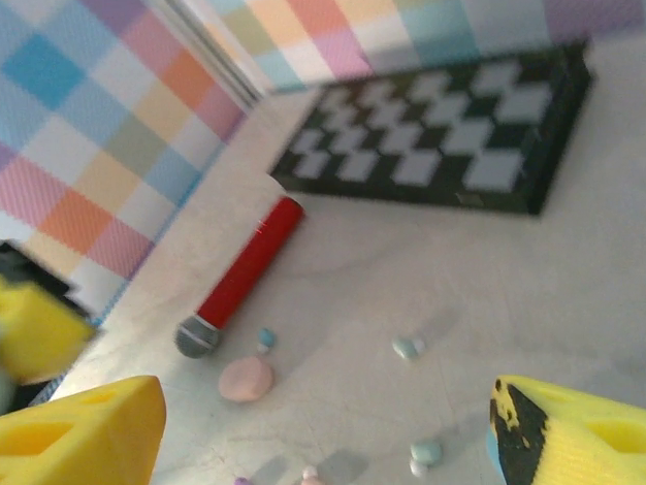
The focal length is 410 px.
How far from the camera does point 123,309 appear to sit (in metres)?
0.692

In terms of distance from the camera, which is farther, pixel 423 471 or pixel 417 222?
pixel 417 222

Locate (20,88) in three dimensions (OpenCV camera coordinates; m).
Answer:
(-0.475, -0.242, 0.627)

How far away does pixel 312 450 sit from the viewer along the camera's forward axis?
0.354 m

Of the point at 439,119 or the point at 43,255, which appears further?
the point at 43,255

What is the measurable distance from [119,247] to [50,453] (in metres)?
0.785

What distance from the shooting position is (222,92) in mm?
868

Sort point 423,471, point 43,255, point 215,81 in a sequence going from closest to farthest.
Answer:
1. point 423,471
2. point 43,255
3. point 215,81

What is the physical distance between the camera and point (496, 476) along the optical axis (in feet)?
0.884

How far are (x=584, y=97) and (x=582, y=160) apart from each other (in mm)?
75

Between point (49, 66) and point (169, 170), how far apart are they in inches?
10.03

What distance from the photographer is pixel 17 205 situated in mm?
646

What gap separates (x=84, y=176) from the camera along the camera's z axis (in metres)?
0.707

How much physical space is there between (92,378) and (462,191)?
0.608 meters

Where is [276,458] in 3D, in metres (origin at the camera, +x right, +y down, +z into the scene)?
(-0.043, 0.198, 0.369)

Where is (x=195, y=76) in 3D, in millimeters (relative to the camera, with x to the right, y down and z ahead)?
(-260, -338, 823)

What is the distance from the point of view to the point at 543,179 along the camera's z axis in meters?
0.345

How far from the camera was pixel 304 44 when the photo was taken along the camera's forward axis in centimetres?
69.2

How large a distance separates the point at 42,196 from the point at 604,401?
796 mm

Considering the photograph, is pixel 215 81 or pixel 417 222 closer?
pixel 417 222

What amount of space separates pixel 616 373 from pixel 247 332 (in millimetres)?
359

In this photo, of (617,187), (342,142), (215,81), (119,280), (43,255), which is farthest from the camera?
(215,81)

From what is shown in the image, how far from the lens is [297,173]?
53.4 centimetres
